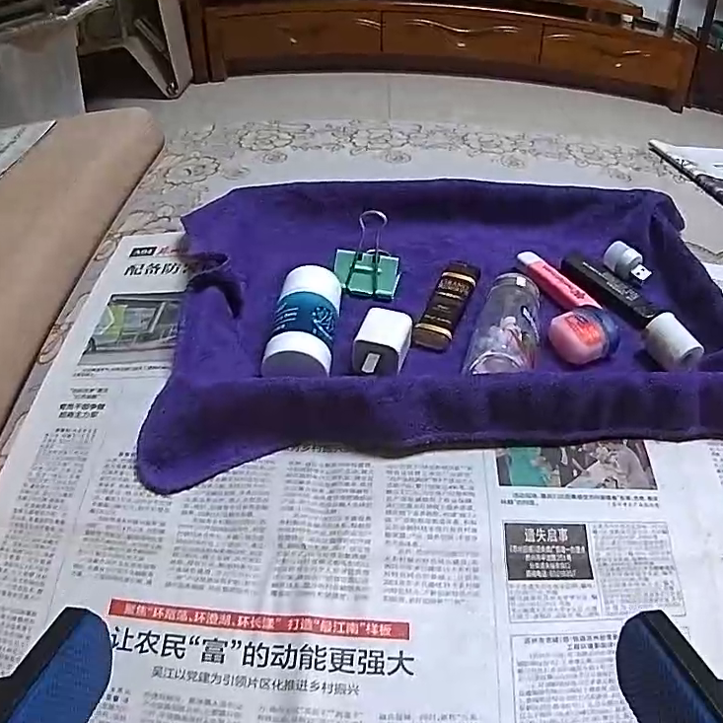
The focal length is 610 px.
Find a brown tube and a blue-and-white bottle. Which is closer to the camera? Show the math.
Brown tube: at (446, 307), depth ≈ 35.8 cm
Blue-and-white bottle: at (303, 322), depth ≈ 31.3 cm
Depths: 31.3 < 35.8
Closer: blue-and-white bottle
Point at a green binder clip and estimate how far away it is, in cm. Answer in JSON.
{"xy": [367, 269], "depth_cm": 37.5}
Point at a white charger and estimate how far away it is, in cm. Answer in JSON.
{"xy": [380, 341], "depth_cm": 31.6}
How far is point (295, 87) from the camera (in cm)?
177.5
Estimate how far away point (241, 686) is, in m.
0.233
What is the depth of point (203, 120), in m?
1.617
